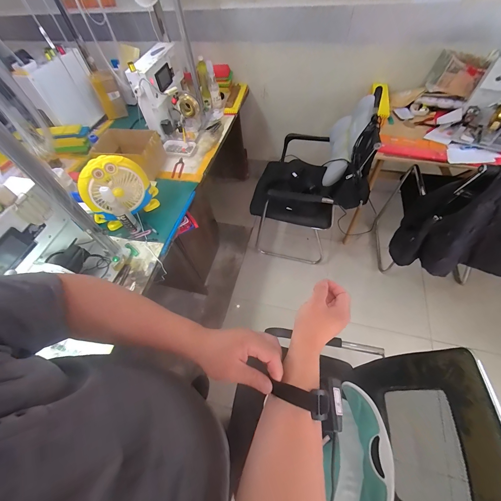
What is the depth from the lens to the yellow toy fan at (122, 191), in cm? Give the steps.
Edge pixels: (98, 155), (149, 211)
Actual size across the view ≈ 29.8 cm
Apparent size = √((149 − 98)² + (211 − 155)²) = 76 px
Focal length ≈ 240 px
Distance = focal length × actual size ÷ apparent size = 240 × 29.8 ÷ 76 = 94.1 cm
